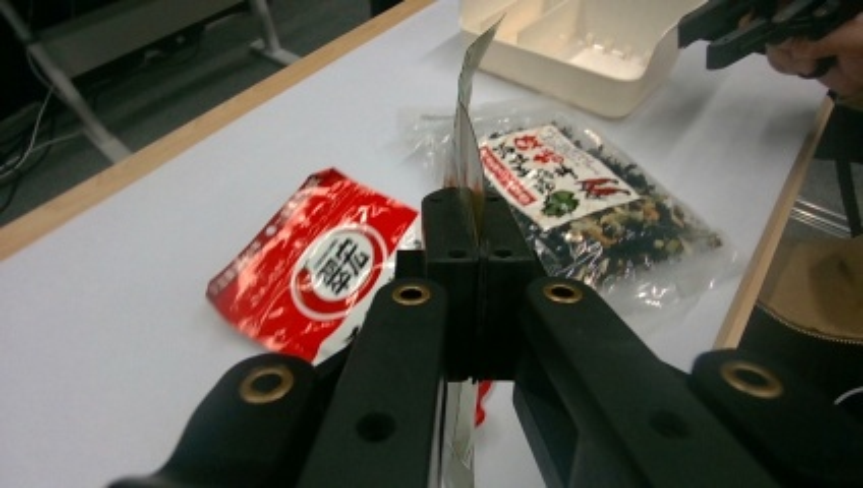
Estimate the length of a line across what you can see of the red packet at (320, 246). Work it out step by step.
Physical size ≈ 15.2 cm
Edges: (261, 343), (358, 185)
Apparent size = √((358 - 261)² + (343 - 185)²) = 185 px
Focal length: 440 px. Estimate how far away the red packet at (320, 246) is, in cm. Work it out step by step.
Depth = focal length × physical size / apparent size = 440 × 15.2 / 185 = 36.2 cm
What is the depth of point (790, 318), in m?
0.373
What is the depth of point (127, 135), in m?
1.626
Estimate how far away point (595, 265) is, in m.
0.315
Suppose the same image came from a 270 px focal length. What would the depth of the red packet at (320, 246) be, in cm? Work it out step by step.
Depth = focal length × physical size / apparent size = 270 × 15.2 / 185 = 22.2 cm
